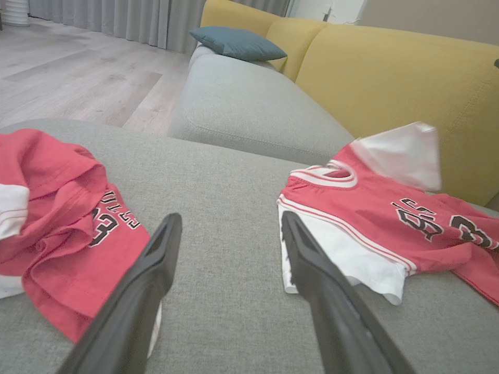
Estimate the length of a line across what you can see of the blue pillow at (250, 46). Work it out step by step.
Real size ≈ 64.6 cm
Edges: (190, 31), (286, 55)
Size in pixels = √((286 - 190)² + (55 - 31)²) = 99 px
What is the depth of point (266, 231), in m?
0.26
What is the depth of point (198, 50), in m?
1.66
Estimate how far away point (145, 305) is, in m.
0.07
